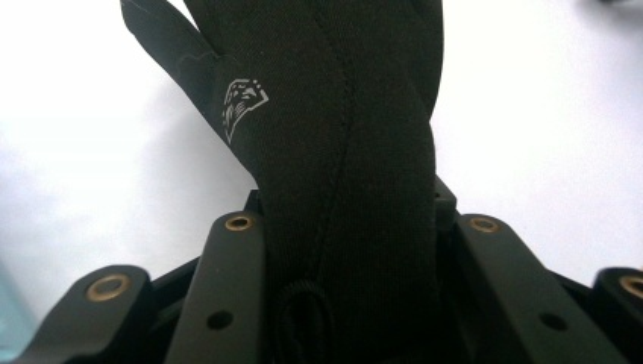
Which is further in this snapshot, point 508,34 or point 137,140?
point 508,34

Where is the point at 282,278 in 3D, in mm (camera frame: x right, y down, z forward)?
(-8, 21, 70)

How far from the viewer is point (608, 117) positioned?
17.6 cm

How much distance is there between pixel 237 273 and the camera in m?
0.062

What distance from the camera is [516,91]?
0.582ft

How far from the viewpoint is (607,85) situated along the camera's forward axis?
0.182 m

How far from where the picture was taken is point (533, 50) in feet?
0.606

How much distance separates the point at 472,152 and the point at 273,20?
127mm

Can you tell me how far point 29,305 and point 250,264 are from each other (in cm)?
13.5

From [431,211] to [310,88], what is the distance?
39 mm

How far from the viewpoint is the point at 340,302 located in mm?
70

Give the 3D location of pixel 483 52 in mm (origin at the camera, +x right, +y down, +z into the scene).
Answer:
(90, -73, 183)

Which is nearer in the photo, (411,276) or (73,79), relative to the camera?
(411,276)

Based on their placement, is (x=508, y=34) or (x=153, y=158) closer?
(x=153, y=158)

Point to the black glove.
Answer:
[349,137]

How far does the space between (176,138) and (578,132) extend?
8.18 inches

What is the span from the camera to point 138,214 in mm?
150

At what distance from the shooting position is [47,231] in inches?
5.75
